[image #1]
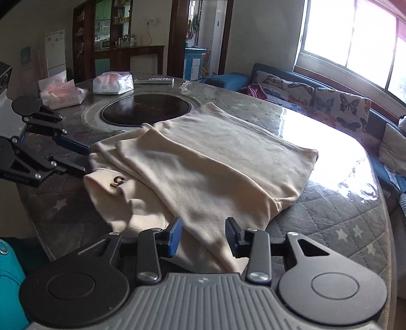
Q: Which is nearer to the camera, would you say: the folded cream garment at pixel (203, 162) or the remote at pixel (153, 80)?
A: The folded cream garment
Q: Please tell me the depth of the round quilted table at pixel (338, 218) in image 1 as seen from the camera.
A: 22.2 cm
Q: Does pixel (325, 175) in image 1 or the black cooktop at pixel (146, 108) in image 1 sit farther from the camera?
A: The black cooktop at pixel (146, 108) in image 1
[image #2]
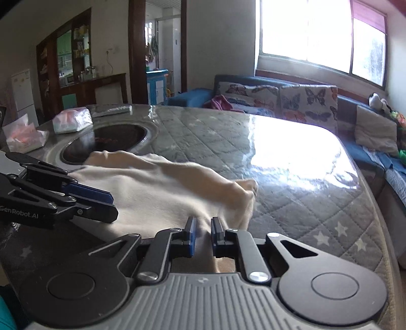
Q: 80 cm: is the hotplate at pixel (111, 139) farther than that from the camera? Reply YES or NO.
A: NO
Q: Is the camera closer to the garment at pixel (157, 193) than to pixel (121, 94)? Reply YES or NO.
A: YES
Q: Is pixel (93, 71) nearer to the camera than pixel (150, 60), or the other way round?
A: Pixel (93, 71)
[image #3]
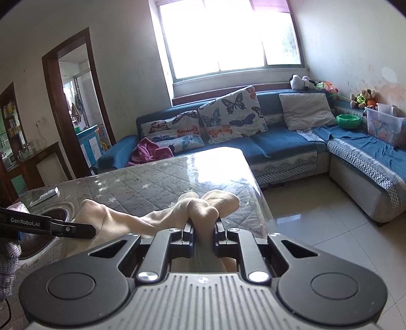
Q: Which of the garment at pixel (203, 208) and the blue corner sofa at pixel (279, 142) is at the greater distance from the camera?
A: The blue corner sofa
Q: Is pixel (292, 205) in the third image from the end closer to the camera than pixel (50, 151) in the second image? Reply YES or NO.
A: YES
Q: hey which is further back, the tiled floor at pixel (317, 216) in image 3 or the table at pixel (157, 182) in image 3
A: The tiled floor
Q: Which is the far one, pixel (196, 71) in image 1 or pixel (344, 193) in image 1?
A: Pixel (196, 71) in image 1
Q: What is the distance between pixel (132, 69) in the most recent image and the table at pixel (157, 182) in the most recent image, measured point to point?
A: 190.8 cm
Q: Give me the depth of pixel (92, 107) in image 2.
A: 79.4 cm
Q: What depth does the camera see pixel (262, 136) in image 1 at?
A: 37.5 cm
